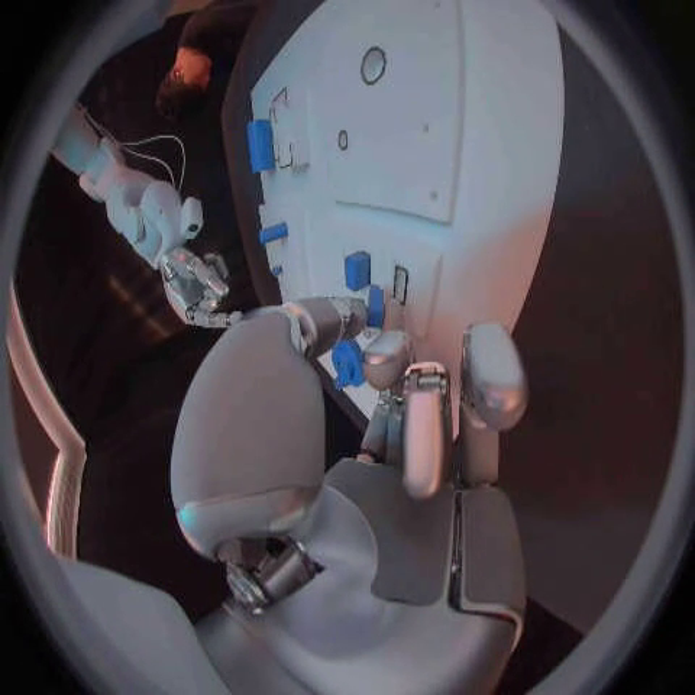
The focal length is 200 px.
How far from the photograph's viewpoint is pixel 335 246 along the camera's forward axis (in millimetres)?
191

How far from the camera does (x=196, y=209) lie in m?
0.237

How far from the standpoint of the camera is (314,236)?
0.210 meters

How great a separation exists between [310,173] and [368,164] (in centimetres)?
8.3

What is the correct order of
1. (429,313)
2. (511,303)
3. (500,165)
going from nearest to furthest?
(500,165), (511,303), (429,313)

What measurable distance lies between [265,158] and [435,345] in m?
0.265

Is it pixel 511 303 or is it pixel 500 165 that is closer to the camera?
pixel 500 165

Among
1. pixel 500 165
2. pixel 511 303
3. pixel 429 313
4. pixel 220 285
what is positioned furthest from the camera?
pixel 220 285

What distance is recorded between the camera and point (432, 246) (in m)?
0.121

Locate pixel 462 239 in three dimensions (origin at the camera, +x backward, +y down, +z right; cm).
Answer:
(-10.6, -5.5, 7.1)

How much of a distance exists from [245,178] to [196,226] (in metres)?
0.138

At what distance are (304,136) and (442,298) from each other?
0.178 metres

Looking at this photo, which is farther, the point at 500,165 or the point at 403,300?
the point at 403,300

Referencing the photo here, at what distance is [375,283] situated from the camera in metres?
0.169

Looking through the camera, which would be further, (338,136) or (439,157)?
(338,136)

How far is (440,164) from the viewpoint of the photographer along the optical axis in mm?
91

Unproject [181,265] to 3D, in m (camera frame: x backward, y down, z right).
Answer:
(-0.233, -0.104, -0.262)

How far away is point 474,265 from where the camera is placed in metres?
0.107

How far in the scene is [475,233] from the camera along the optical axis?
0.099 meters

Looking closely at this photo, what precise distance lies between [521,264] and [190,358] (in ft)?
5.080

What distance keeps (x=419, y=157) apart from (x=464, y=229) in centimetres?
4.6

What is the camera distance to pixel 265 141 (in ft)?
0.607

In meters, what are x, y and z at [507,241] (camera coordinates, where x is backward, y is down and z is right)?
(-0.087, -0.050, 0.091)
